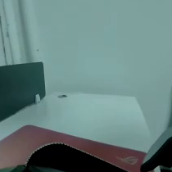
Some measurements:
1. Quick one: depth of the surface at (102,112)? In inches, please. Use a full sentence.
The surface at (102,112) appears at a camera distance of 24.5 inches.
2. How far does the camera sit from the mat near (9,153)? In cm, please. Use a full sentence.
From the lens, the mat near (9,153) is about 26.6 centimeters away.
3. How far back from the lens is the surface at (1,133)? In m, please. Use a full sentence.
The surface at (1,133) lies at roughly 0.357 meters from the camera.
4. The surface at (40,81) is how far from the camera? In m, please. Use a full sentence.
Measured from the camera, the surface at (40,81) is 0.766 meters away.
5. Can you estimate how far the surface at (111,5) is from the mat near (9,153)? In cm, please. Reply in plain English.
Straight-line distance, the mat near (9,153) to the surface at (111,5): 103.6 centimeters.
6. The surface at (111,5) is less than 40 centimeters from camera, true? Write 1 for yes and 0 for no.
0
